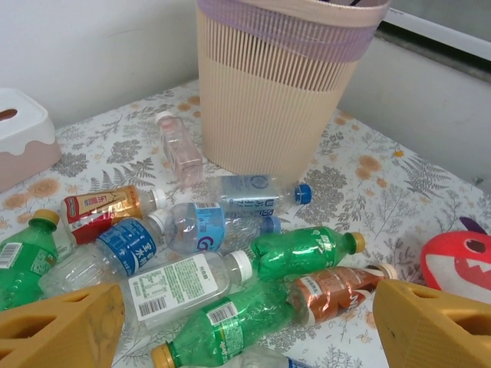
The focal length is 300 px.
Asked which side of the blue-labelled bottle at [265, 195] the yellowish cap at [48, 215] is on, which answer would be the truth, right or left? Return JSON.
Answer:
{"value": "left"}
If the photo were rotated 180 degrees, would the yellowish cap at [48, 215] be to the right or left of the blue-labelled bottle at [265, 195]? Return JSON.
Answer:
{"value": "right"}
Turn the image a quarter turn anticlockwise: which of the green bottle at [28, 253] or the blue-labelled bottle at [265, 195] is then nearer the left-hand edge? Return JSON.
Answer:
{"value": "the blue-labelled bottle"}
